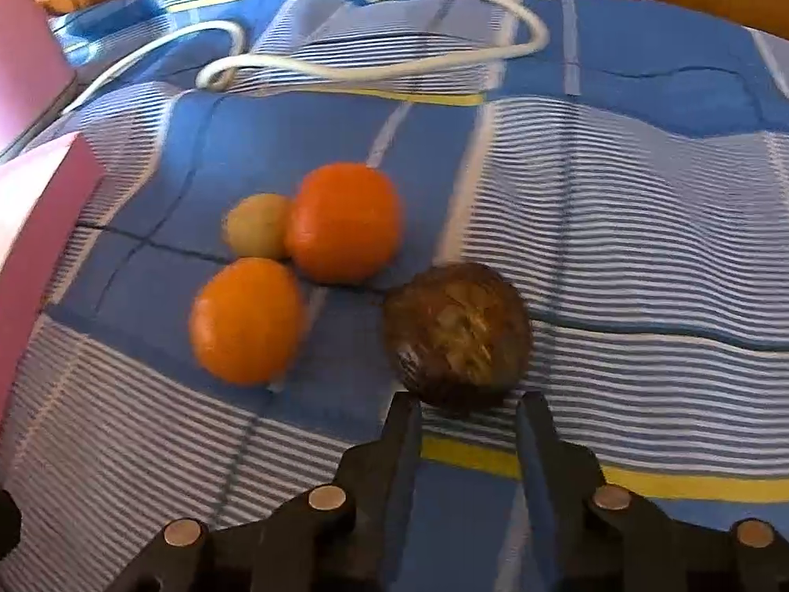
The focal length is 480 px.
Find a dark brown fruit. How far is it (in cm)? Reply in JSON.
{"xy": [456, 333], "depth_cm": 11.7}
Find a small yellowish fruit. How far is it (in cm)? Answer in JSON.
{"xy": [255, 223], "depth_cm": 15.0}
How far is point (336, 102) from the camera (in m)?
0.207
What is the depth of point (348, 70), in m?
0.203
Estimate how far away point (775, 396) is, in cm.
11.8
